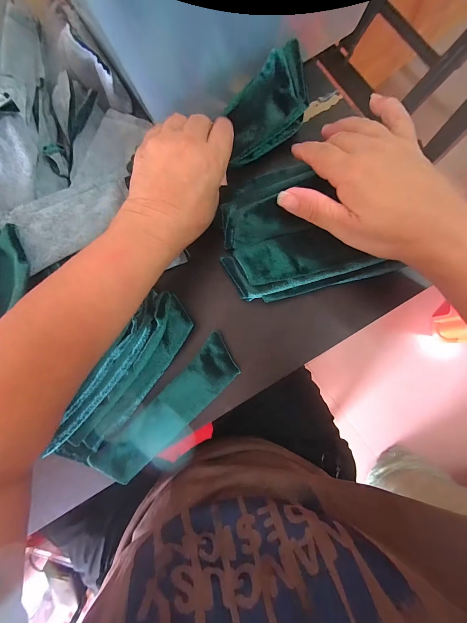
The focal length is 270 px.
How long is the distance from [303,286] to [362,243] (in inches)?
2.55

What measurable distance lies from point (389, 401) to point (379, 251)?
33.83 inches

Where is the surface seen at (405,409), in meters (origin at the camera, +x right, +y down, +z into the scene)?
(0.552, 0.314, 0.856)

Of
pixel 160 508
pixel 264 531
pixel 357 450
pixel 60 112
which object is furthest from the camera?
pixel 357 450

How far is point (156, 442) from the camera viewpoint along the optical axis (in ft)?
0.884

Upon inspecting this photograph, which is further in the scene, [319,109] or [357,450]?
[357,450]

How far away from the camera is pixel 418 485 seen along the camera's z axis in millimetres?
737

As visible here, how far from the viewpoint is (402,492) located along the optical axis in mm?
755

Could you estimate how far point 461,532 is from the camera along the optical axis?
0.662 feet

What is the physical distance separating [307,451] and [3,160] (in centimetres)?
47.1

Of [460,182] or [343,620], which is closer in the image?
[343,620]

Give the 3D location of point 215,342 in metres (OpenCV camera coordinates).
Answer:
(-0.018, 0.031, 0.269)

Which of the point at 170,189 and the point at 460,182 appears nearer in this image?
the point at 170,189

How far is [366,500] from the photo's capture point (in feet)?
0.850

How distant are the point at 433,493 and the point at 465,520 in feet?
2.188

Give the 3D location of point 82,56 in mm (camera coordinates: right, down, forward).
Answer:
(-132, -222, 233)

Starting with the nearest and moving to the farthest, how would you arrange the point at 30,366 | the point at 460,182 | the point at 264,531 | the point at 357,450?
the point at 30,366 < the point at 264,531 < the point at 357,450 < the point at 460,182

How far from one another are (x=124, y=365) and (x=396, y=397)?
905 mm

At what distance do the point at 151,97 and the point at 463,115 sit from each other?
16.49 inches

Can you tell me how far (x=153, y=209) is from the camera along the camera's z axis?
0.207 m

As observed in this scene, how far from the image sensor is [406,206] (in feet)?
0.581

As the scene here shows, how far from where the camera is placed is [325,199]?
0.673ft

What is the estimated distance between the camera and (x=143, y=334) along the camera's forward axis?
0.251 metres
